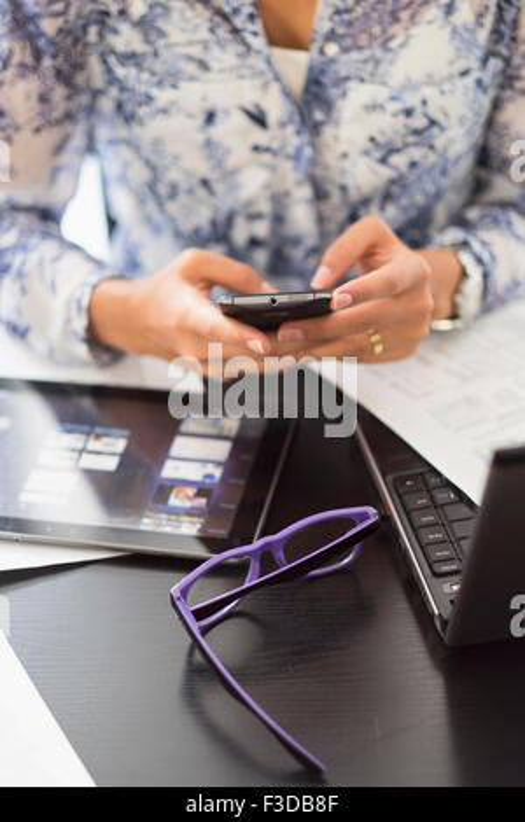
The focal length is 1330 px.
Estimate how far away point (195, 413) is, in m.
0.836
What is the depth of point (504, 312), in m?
0.961
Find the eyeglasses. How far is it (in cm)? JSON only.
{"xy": [270, 578], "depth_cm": 71.4}
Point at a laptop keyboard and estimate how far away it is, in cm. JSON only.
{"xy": [438, 520], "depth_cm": 74.2}
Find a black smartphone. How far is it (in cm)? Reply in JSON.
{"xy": [275, 306], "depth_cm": 76.6}
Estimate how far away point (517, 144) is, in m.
0.986
